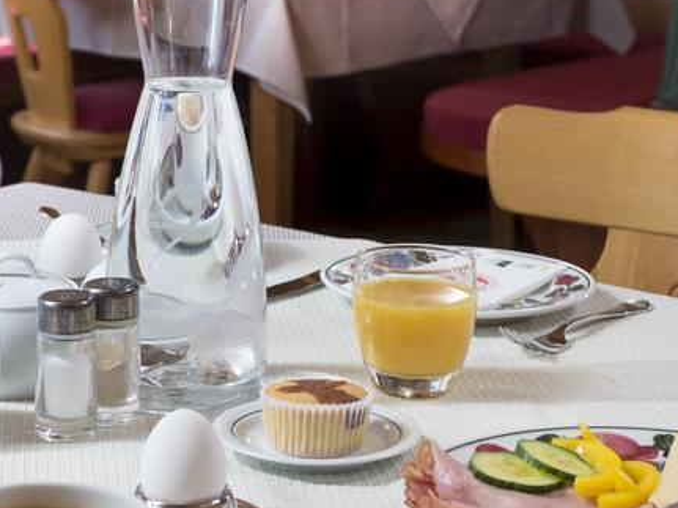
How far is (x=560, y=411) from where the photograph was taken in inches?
45.2

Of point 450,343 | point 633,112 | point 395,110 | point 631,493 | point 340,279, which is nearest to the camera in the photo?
point 631,493

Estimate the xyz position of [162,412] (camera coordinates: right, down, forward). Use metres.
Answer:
(-0.11, 0.10, 1.11)

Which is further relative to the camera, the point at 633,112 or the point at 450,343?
the point at 633,112

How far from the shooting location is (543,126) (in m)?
1.80

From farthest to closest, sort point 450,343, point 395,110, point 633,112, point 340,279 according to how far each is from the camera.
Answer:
point 395,110 > point 633,112 > point 340,279 > point 450,343

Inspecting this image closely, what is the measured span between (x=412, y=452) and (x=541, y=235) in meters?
1.59

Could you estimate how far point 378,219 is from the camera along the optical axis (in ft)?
16.1

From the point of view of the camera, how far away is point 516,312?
1339 mm

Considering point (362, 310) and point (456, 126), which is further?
point (456, 126)

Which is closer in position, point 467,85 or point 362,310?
point 362,310

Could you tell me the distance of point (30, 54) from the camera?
13.7 feet

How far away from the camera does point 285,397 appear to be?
1038 mm

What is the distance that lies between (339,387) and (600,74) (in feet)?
11.0

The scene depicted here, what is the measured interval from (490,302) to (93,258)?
1.02 feet

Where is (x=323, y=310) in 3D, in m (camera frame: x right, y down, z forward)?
(-0.01, 0.04, 1.38)

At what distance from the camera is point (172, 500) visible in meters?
0.92

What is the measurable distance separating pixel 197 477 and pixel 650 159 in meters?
0.95

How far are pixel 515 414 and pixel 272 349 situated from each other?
0.21 metres

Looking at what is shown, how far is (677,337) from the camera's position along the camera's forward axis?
4.39ft

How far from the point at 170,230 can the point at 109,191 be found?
3263mm

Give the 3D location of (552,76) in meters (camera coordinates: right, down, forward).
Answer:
(0.51, -0.43, 4.25)

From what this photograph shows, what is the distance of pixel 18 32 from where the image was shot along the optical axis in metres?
4.01
